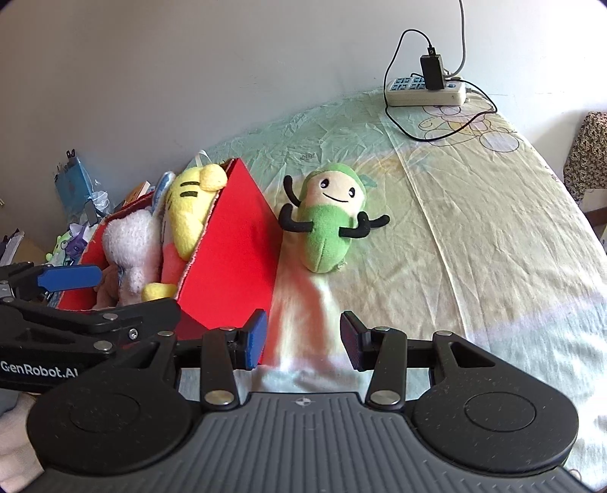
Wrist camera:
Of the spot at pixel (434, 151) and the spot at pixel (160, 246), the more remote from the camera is the spot at pixel (434, 151).
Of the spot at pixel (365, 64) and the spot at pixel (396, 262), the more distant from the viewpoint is the spot at pixel (365, 64).
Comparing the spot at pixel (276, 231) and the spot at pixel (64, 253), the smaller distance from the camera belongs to the spot at pixel (276, 231).
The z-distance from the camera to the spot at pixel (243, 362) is 94 mm.
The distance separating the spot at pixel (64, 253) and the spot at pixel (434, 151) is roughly 1207 mm.
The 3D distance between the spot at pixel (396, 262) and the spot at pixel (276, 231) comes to 161 mm.
